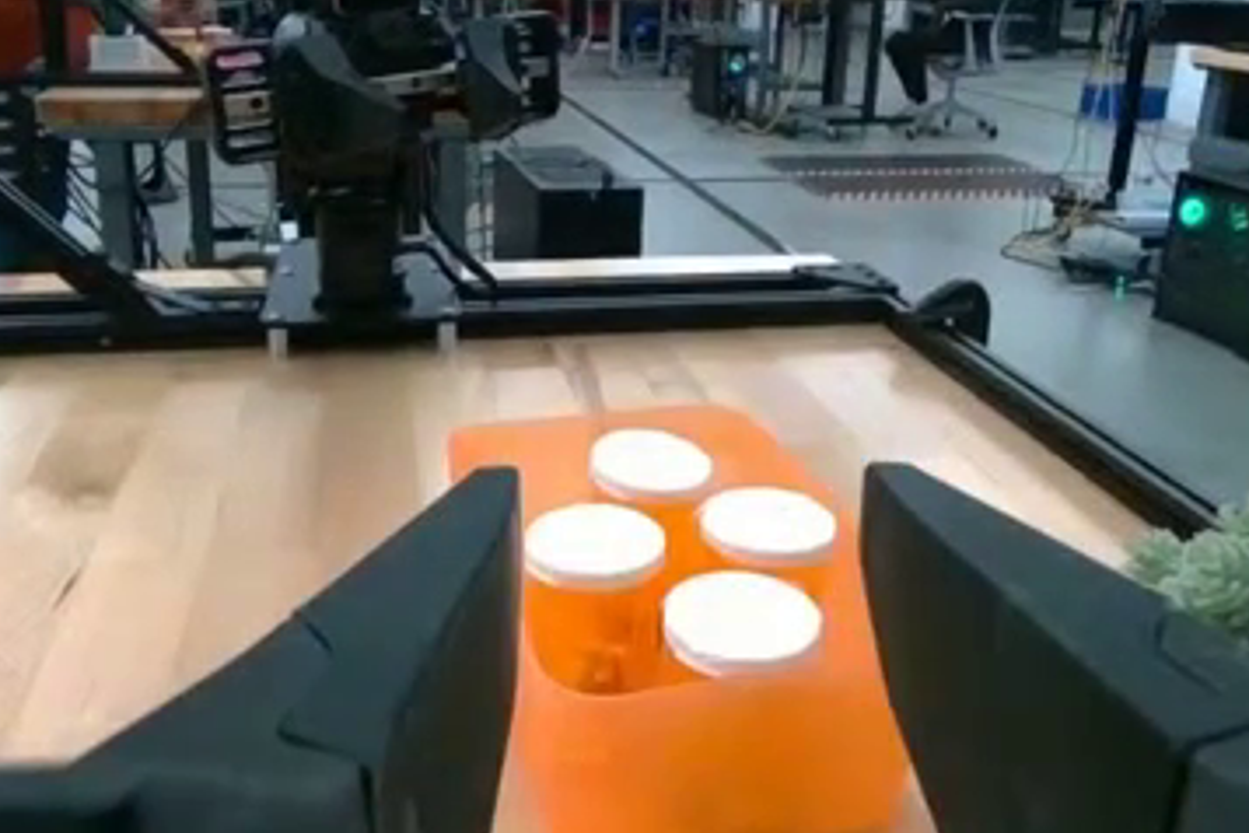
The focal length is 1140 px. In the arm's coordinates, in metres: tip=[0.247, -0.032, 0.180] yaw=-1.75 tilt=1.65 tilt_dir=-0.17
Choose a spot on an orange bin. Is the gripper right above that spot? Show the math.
Orange bin: pixel (690, 771)
Going straight down, the gripper lands: below the image
Error right in the image ≈ 0.016 m
Error up in the image ≈ 0.166 m
Image right, in the arm's axes = (cos(yaw), sin(yaw)) = (cos(-1.75), sin(-1.75)) = (-0.178, -0.984)
Image up, in the arm's axes = (-sin(yaw), cos(yaw)) = (0.984, -0.178)
Move = error right · image right + error up · image up = 0.016 · (-0.178, -0.984) + 0.166 · (0.984, -0.178) = (0.160, -0.045) m
Target = tip + move = (0.247, -0.032) + (0.160, -0.045) = (0.407, -0.077) m
Distance to move = √(0.160² + (-0.045)²) = 0.166 m
Lined up (within 0.02 m)? 0.166 ≥ 0.02, so no
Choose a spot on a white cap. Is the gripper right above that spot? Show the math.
White cap: pixel (743, 624)
Going straight down, the gripper lands: below the image
Error right in the image ≈ 0.031 m
Error up in the image ≈ 0.194 m
Image right, in the arm's axes = (cos(yaw), sin(yaw)) = (cos(-1.75), sin(-1.75)) = (-0.178, -0.984)
Image up, in the arm's axes = (-sin(yaw), cos(yaw)) = (0.984, -0.178)
Move = error right · image right + error up · image up = 0.031 · (-0.178, -0.984) + 0.194 · (0.984, -0.178) = (0.185, -0.065) m
Target = tip + move = (0.247, -0.032) + (0.185, -0.065) = (0.432, -0.097) m
Distance to move = √(0.185² + (-0.065)²) = 0.196 m
Lined up (within 0.02 m)? 0.196 ≥ 0.02, so no
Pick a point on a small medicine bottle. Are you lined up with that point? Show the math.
Small medicine bottle: pixel (589, 540)
Going straight down, the gripper lands: below the image
Error right in the image ≈ -0.015 m
Error up in the image ≈ 0.241 m
Image right, in the arm's axes = (cos(yaw), sin(yaw)) = (cos(-1.75), sin(-1.75)) = (-0.178, -0.984)
Image up, in the arm's axes = (-sin(yaw), cos(yaw)) = (0.984, -0.178)
Move = error right · image right + error up · image up = -0.015 · (-0.178, -0.984) + 0.241 · (0.984, -0.178) = (0.240, -0.028) m
Target = tip + move = (0.247, -0.032) + (0.240, -0.028) = (0.487, -0.060) m
Distance to move = √(0.240² + (-0.028)²) = 0.242 m
Lined up (within 0.02 m)? 0.242 ≥ 0.02, so no
